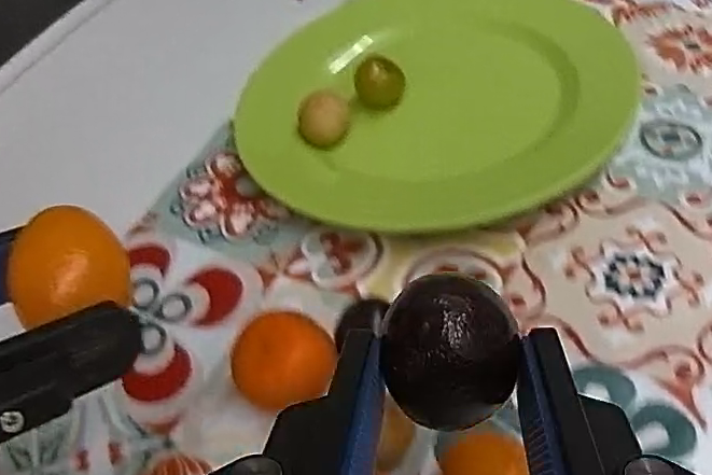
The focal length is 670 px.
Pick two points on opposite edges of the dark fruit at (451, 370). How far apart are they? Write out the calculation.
True size ≈ 2.9 cm
Edge pixels: (451, 274), (451, 429)
Size in the image = 429 - 274 = 155 px
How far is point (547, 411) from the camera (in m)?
0.092
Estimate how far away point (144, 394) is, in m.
0.251
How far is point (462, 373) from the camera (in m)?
0.111
